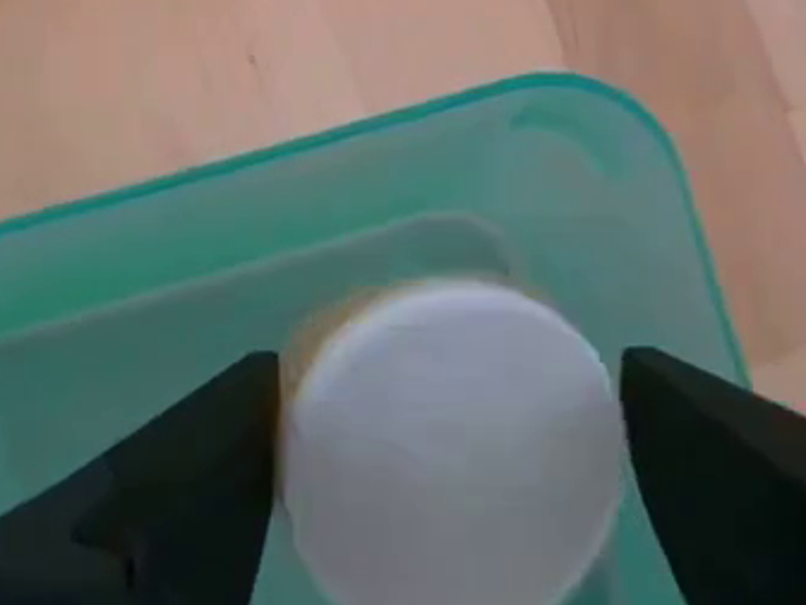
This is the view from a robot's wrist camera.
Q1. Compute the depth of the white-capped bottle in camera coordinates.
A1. Looks like 9.3 centimeters.

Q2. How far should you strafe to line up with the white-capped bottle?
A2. Probably 0.3 centimeters to the left.

